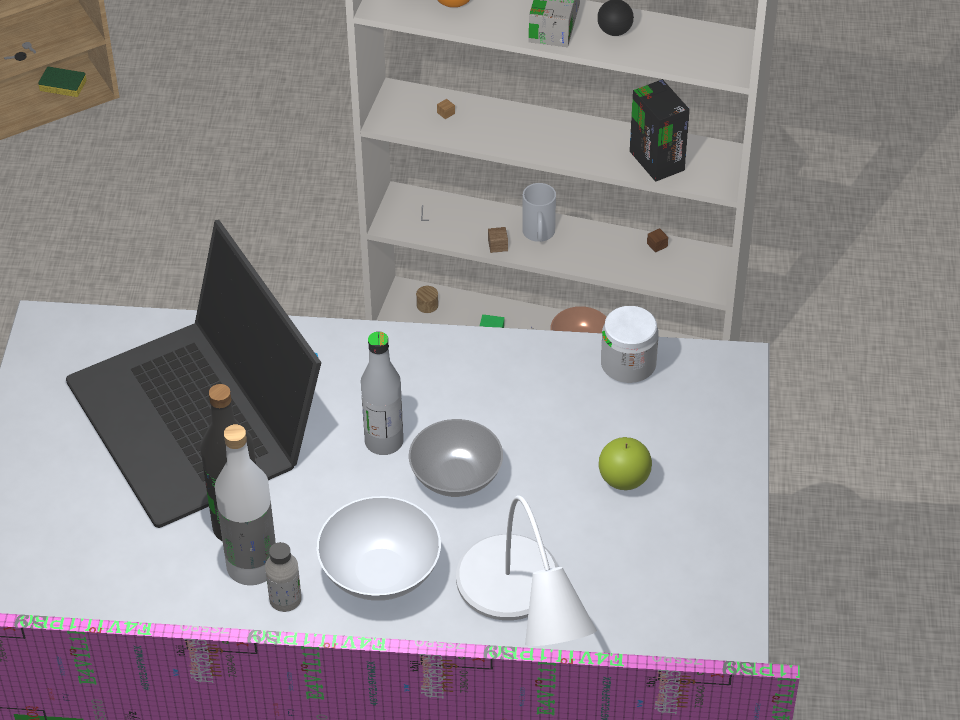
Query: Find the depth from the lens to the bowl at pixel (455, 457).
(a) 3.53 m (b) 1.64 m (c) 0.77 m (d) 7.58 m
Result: a
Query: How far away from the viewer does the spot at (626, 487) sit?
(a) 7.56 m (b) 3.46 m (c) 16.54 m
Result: b
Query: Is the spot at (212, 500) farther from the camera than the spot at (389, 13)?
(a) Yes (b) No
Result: b
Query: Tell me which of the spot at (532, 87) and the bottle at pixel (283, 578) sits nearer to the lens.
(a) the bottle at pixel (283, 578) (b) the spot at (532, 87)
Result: a
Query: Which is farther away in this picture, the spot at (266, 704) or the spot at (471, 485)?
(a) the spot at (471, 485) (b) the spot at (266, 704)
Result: a
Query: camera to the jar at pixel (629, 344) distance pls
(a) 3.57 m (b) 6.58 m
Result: a
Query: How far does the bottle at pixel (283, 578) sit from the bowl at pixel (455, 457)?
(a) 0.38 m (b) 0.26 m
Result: a
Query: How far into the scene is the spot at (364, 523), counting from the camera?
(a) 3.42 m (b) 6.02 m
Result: a
